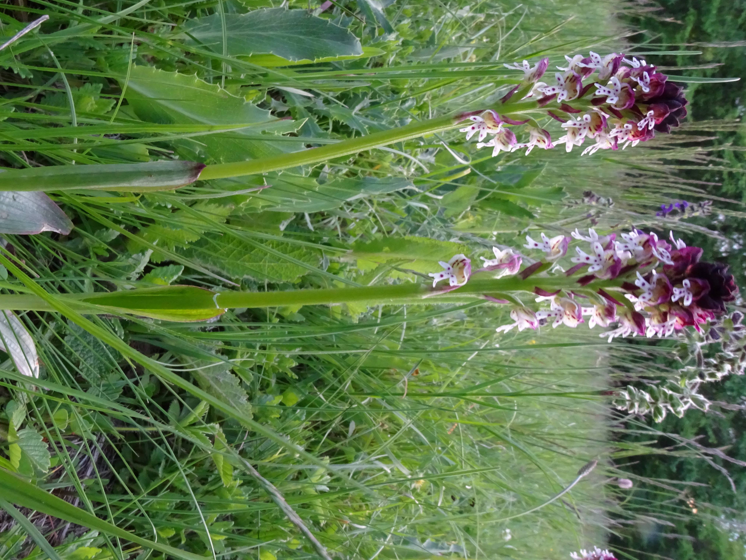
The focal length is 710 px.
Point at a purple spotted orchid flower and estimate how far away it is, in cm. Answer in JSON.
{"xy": [582, 106], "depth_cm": 15.7}
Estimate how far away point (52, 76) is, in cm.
20.4
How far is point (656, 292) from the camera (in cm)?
14.1
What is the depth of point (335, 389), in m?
0.280
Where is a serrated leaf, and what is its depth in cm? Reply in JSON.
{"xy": [275, 34], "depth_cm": 22.2}
